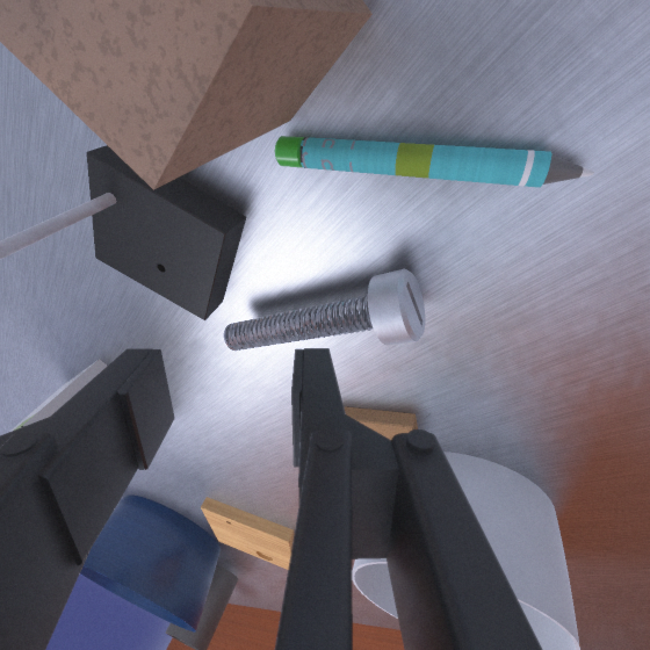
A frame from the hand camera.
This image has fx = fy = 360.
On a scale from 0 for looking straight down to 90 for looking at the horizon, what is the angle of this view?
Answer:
about 44 degrees
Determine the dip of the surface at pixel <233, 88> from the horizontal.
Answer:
about 90 degrees
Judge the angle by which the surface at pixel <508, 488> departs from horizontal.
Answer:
about 86 degrees
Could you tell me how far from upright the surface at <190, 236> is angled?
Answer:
about 90 degrees
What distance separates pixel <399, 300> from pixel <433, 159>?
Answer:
about 5 centimeters
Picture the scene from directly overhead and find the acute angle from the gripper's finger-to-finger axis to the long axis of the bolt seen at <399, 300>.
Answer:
about 28 degrees
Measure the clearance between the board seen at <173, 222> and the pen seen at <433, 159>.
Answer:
about 3 centimeters
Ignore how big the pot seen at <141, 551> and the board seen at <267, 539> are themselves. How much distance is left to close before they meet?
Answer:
about 5 centimeters
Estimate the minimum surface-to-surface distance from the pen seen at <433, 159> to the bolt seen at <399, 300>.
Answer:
about 3 centimeters
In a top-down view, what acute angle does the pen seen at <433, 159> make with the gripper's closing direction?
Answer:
about 3 degrees
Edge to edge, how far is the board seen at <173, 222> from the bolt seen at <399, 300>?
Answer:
about 1 centimeter
